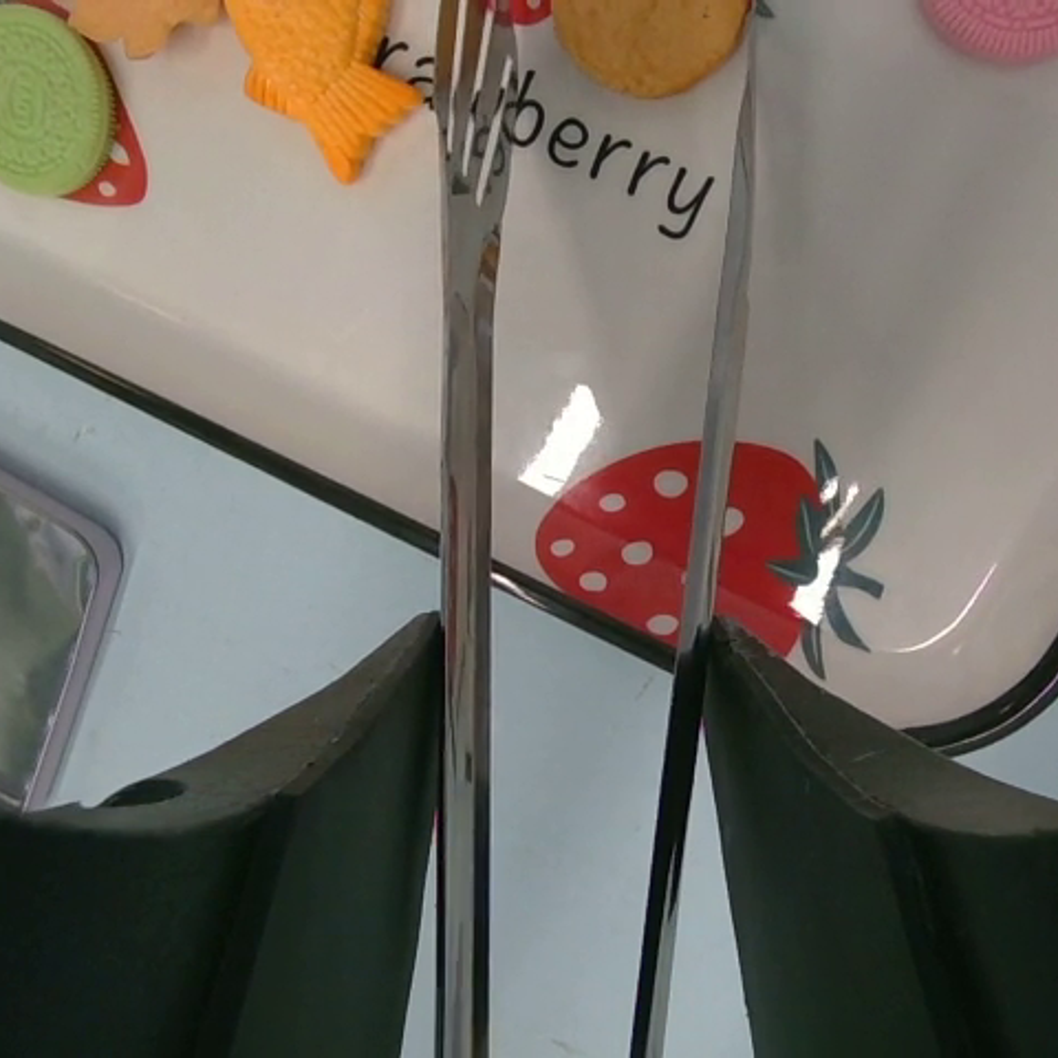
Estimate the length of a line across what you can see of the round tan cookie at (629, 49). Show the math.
Actual span: about 3.8 cm
Opposite edges: (567, 49), (735, 49)
Span in pixels = 735 - 567 = 168 px
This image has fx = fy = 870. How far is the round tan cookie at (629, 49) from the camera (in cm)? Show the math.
Depth = focal length * actual span / span in pixels = 870 * 3.8 / 168 = 19.7 cm
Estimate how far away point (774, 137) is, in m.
0.195
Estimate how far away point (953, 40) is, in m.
0.183
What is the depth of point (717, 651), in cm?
13.1
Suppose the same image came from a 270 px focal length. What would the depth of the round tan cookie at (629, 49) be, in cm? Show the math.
Depth = focal length * actual span / span in pixels = 270 * 3.8 / 168 = 6.1 cm
